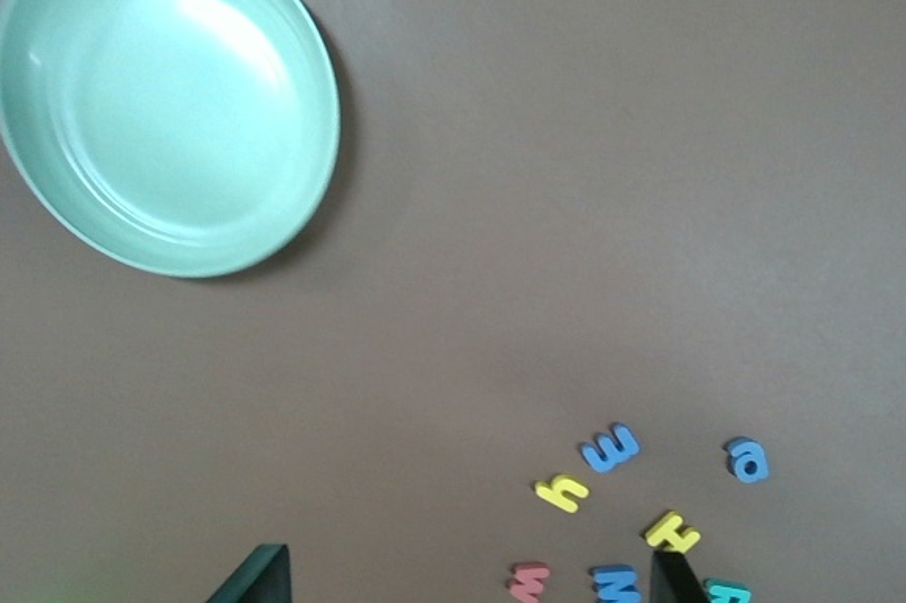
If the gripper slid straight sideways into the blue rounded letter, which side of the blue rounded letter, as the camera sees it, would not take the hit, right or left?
right
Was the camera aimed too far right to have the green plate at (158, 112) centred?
yes
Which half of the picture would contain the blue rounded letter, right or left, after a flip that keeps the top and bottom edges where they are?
left
